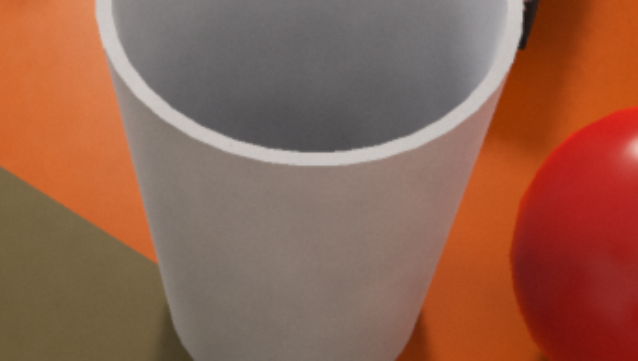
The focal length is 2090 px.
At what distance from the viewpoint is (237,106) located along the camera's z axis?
1.551 feet

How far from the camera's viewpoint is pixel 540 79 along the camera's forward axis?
1.736 ft

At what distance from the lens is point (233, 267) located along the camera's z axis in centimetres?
41.9

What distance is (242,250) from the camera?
16.18 inches

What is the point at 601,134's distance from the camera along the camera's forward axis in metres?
0.446

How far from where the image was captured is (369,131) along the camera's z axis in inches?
18.77

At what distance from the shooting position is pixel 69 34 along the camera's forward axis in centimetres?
53.2

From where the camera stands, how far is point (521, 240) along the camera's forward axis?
450 mm
